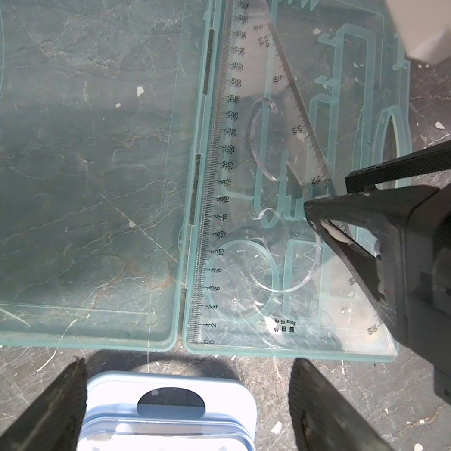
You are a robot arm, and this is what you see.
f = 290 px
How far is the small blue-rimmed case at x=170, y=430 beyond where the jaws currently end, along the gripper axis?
Still 26 millimeters.
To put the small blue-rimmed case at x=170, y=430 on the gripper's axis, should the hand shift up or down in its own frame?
Go down.
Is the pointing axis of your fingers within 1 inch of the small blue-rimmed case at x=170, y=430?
No.
